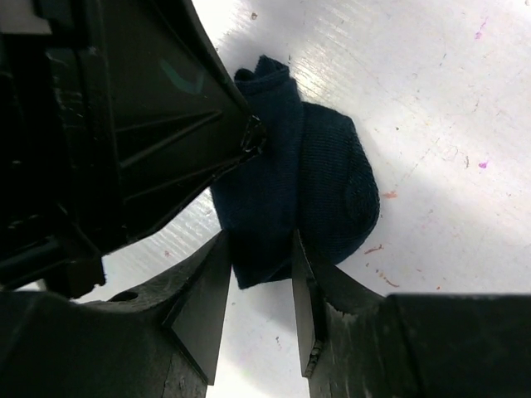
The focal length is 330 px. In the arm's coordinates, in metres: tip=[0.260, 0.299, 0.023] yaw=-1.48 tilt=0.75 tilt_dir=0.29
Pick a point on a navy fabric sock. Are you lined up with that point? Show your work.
Navy fabric sock: pixel (255, 196)
Spot straight below the gripper: (260, 237)
Gap right in the image ≈ -0.001 m
Gap up in the image ≈ 0.019 m
Image right, in the arm's axes = (cos(yaw), sin(yaw)) = (cos(-1.48), sin(-1.48)) = (0.091, -0.996)
Image up, in the arm's axes = (-sin(yaw), cos(yaw)) = (0.996, 0.091)
Move = gap right × image right + gap up × image up = -0.001 × (0.091, -0.996) + 0.019 × (0.996, 0.091) = (0.019, 0.003) m
Target = tip + move = (0.260, 0.299) + (0.019, 0.003) = (0.279, 0.302) m
Length of the move = √(0.019² + 0.003²) = 0.019 m
Lined up (within 0.02 m)? 0.019 < 0.02, so yes
